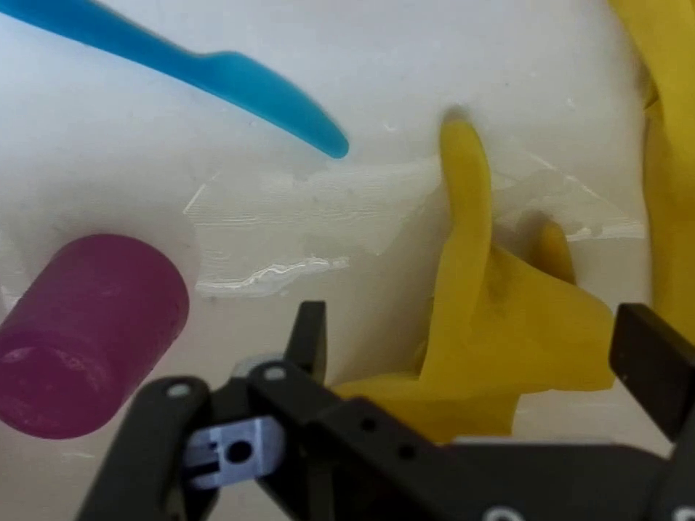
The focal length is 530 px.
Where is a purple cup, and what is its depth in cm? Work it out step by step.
Location: (86, 328)
Edges: (12, 428), (153, 247)
Apparent size = sqrt((153 - 12)^2 + (428 - 247)^2) = 229 px
Actual size ≈ 10.2 cm
Distance from the camera = focal length * actual size / apparent size = 530 * 10.2 / 229 = 23.6 cm
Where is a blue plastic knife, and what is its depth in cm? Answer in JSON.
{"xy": [202, 69], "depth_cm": 24.8}
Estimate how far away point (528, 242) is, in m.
0.304
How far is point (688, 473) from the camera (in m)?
0.078
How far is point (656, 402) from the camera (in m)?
0.137
